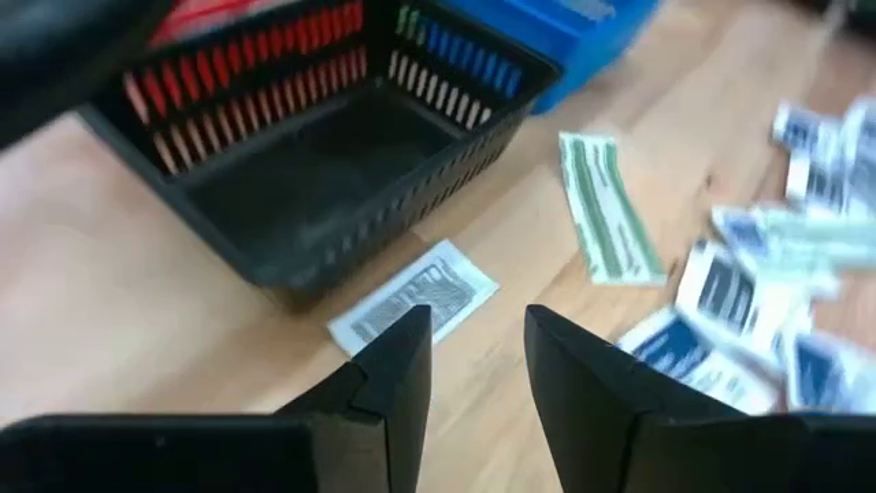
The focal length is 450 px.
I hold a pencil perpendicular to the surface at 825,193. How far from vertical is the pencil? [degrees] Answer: 1 deg
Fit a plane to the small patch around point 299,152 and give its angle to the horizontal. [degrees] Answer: 1 deg
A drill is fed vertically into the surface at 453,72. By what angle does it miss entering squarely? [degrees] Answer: 77 deg
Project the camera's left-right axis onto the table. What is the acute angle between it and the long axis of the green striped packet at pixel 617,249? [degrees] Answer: 86 deg
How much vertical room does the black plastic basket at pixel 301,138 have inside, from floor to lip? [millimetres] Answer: 52 millimetres
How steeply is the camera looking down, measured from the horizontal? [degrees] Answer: 52 deg
